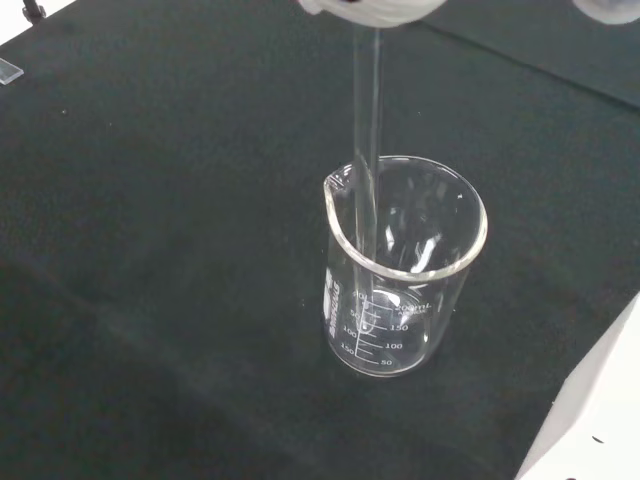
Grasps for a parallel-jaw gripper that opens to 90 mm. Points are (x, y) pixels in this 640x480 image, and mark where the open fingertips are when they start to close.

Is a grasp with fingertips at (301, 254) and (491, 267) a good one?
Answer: Yes

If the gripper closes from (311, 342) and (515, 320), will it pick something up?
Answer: No

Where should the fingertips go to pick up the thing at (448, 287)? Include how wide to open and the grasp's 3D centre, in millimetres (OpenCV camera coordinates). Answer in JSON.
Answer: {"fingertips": [[298, 228], [491, 272]], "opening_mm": 90, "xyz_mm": [32, 4, 281]}

